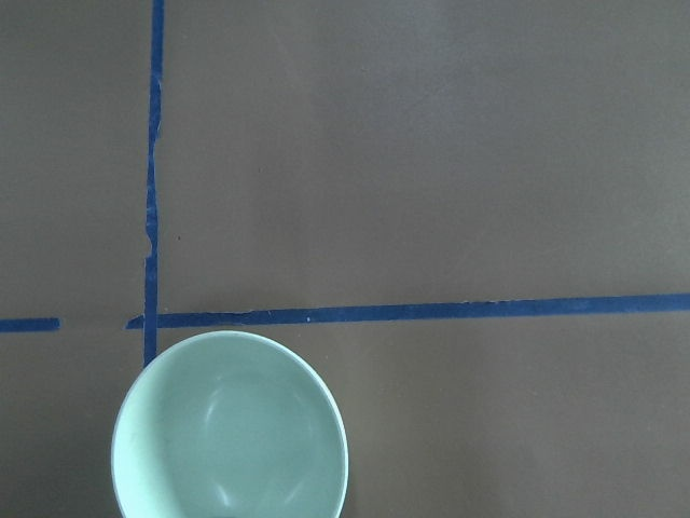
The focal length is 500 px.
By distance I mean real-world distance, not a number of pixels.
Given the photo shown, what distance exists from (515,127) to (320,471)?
247 mm

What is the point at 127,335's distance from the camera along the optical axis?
1.154 ft

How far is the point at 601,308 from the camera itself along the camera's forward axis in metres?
0.299

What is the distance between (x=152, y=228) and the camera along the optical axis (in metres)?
0.358

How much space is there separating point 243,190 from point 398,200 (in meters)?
0.109

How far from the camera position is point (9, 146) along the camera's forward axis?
38.7 cm

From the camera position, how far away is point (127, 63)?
37.6 centimetres

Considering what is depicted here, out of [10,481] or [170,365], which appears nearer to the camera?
[170,365]

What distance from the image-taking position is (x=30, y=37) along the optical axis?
1.297 ft

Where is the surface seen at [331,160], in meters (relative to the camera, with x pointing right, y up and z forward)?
(-0.010, 0.066, 0.339)

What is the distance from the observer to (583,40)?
12.50 inches

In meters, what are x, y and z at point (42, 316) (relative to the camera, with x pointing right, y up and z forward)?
(-0.223, -0.044, 0.365)

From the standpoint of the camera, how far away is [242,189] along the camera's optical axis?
1.144 ft

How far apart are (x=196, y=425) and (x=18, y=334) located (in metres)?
0.160

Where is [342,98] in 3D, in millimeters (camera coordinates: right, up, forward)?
(-3, 109, 342)

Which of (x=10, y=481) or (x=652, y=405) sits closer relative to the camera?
(x=652, y=405)

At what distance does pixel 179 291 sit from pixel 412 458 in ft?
0.626

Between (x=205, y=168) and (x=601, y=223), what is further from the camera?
(x=205, y=168)

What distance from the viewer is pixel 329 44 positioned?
0.348 metres

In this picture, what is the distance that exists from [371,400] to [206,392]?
0.351ft

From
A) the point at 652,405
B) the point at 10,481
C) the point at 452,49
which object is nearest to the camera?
the point at 652,405

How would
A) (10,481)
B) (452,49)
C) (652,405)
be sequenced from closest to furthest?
(652,405) → (452,49) → (10,481)

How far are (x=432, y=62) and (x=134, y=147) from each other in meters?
0.222
